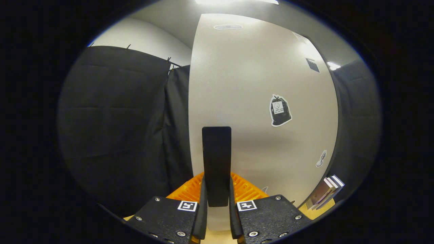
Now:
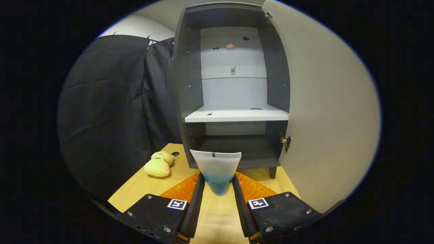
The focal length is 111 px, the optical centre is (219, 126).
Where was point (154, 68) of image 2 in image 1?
[177, 101]
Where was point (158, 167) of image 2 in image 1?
hidden
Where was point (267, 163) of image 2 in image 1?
hidden
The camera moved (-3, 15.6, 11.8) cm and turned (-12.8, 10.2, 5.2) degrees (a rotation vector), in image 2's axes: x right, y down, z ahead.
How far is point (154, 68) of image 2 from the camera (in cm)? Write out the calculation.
Match in image 1: (177, 101)
Lens distortion: too large to triangulate
Estimated depth ≈ 76.8 cm
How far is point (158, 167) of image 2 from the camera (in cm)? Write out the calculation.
Match in image 1: hidden, so can't triangulate
Estimated depth ≈ 40.0 cm
